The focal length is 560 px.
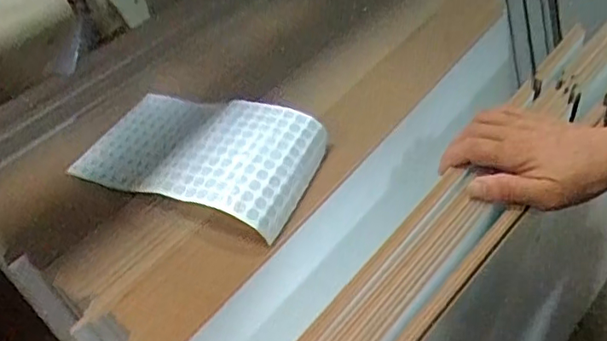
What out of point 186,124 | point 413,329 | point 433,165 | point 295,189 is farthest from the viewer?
point 433,165

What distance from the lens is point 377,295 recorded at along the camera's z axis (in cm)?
38.3

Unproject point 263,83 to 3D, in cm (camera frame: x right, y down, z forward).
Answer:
(-5.8, -12.4, 79.7)

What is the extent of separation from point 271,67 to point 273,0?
140 mm

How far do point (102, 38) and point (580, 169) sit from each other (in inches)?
22.47

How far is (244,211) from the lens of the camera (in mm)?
427

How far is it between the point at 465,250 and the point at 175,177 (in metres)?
0.24

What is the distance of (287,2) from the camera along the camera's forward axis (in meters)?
0.59

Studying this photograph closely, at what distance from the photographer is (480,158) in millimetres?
448

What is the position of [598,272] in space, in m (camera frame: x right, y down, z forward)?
(0.393, 0.135, 0.740)

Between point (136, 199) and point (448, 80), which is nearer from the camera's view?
point (136, 199)

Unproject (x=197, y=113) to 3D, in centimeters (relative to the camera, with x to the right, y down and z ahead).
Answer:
(-10.4, -5.5, 54.4)

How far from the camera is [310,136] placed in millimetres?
481

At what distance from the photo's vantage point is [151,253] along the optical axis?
436 mm

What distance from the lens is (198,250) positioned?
1.417 ft

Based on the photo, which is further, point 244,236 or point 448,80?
point 448,80

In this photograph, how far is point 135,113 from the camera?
0.56 metres

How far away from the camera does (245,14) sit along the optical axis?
0.67 meters

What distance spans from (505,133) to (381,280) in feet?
0.53

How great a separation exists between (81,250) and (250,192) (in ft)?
0.48

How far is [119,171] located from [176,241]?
10.1cm

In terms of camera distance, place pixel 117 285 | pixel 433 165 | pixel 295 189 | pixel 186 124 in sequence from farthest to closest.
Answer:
pixel 433 165 > pixel 186 124 > pixel 295 189 > pixel 117 285

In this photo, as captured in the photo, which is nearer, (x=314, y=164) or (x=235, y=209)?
(x=235, y=209)
